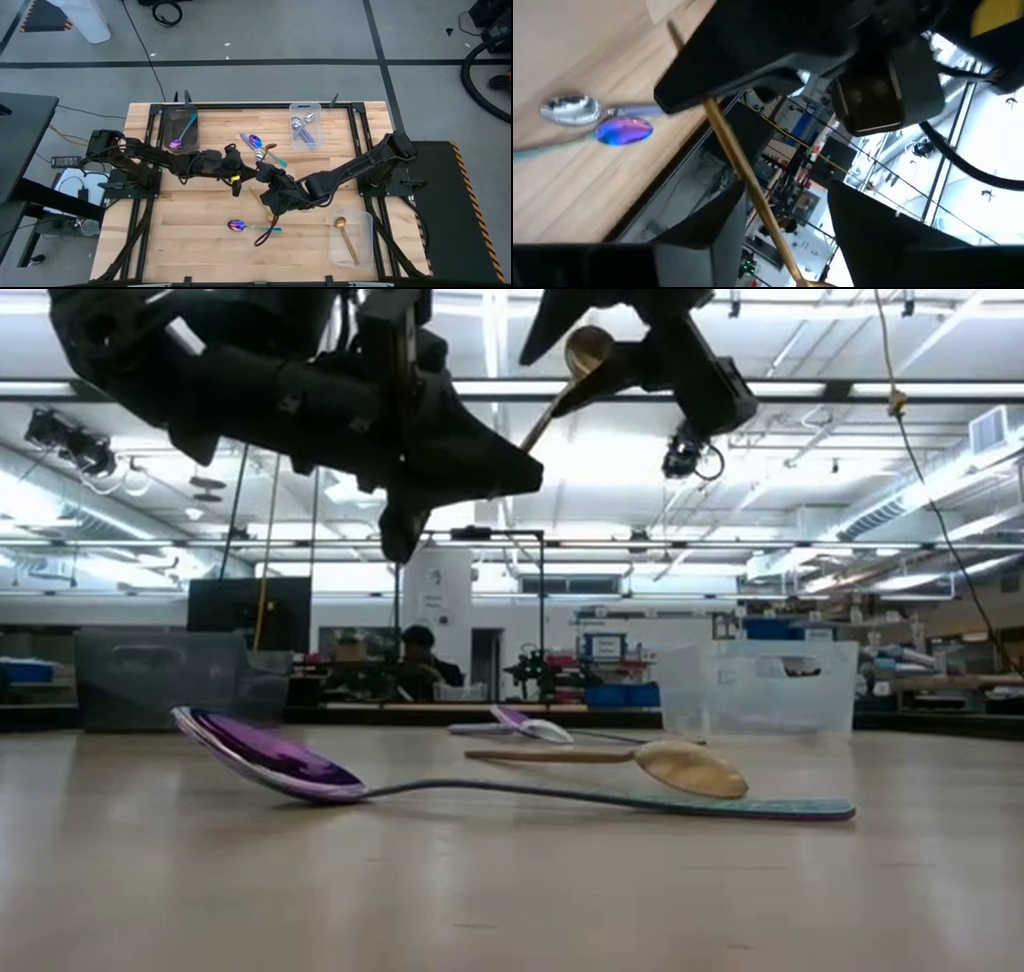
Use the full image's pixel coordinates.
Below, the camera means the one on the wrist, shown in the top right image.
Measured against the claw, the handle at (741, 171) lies left.
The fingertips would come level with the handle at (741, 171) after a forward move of 0.7 cm.
